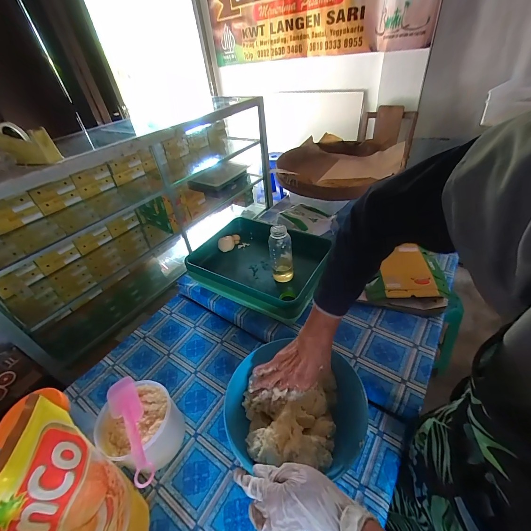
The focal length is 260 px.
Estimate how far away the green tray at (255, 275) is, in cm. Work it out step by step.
Edge pixels: (189, 254), (311, 301)
Real span ≈ 37.7 cm
Apparent span = sqrt((311 - 189)^2 + (301 - 254)^2) = 131 px
Depth = focal length * real span / apparent span = 260 * 37.7 / 131 = 74.8 cm
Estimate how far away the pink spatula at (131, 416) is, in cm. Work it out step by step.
Edge pixels: (116, 381), (149, 484)
Real span ≈ 18.4 cm
Apparent span = sqrt((149 - 116)^2 + (484 - 381)^2) = 108 px
Depth = focal length * real span / apparent span = 260 * 18.4 / 108 = 44.3 cm
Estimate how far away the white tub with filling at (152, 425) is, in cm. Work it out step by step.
Edge pixels: (94, 427), (185, 427)
Real span ≈ 17.1 cm
Apparent span = 185 - 94 = 91 px
Depth = focal length * real span / apparent span = 260 * 17.1 / 91 = 48.9 cm
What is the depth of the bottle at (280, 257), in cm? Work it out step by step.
Edge pixels: (278, 224), (282, 283)
Real span ≈ 15.0 cm
Apparent span = sqrt((282 - 278)^2 + (283 - 224)^2) = 59 px
Depth = focal length * real span / apparent span = 260 * 15.0 / 59 = 66.1 cm
